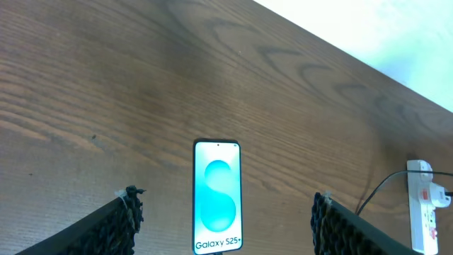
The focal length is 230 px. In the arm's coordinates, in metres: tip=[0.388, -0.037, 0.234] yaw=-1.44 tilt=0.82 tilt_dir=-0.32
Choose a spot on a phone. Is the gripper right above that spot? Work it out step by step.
Phone: pixel (217, 183)
Spot straight below the gripper: (149, 194)
Error right in the picture ≈ 0.093 m
Error up in the picture ≈ 0.016 m
Picture right, in the arm's axes = (cos(yaw), sin(yaw)) = (cos(-1.44), sin(-1.44)) = (0.130, -0.991)
Picture up, in the arm's axes = (-sin(yaw), cos(yaw)) = (0.991, 0.130)
Move = error right × picture right + error up × picture up = 0.093 × (0.130, -0.991) + 0.016 × (0.991, 0.130) = (0.028, -0.090) m
Target = tip + move = (0.388, -0.037) + (0.028, -0.090) = (0.416, -0.127) m
Length of the move = √(0.028² + (-0.090)²) = 0.094 m
Lined up (within 0.02 m)? 0.094 ≥ 0.02, so no
